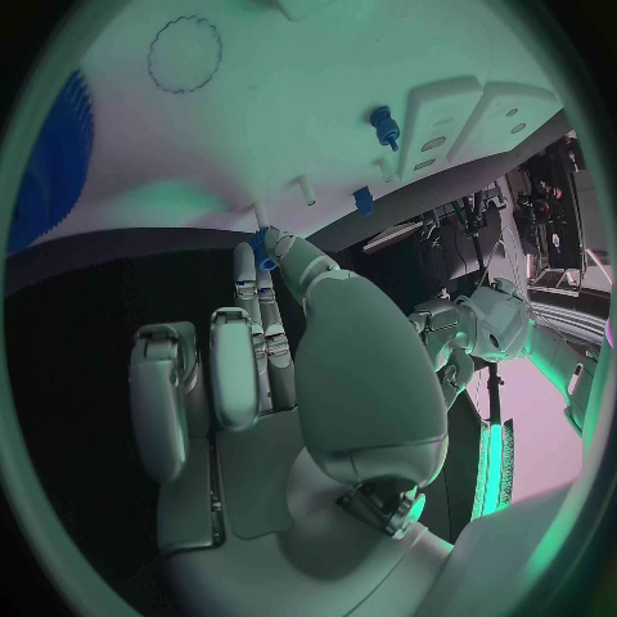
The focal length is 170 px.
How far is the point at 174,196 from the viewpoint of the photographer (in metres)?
0.076

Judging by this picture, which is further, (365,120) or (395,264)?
(395,264)

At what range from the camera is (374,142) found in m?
0.101

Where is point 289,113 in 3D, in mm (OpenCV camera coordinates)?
(-7, -75, 63)

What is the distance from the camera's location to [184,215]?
9.7 centimetres

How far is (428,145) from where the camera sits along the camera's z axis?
0.101 metres

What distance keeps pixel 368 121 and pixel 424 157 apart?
0.089 m

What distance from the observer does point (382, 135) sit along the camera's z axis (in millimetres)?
78

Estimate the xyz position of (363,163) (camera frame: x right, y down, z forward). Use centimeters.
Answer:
(5.2, -10.1, 12.7)

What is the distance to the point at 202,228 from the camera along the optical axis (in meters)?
0.124

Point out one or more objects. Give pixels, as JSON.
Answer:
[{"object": "board", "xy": [283, 103]}]

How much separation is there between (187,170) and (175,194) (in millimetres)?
18

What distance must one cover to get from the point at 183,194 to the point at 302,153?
3.02 inches

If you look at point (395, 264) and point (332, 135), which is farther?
point (395, 264)

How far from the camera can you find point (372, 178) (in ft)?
0.516

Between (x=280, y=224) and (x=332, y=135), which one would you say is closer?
(x=332, y=135)

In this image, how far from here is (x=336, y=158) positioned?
111mm

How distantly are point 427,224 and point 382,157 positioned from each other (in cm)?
141.9
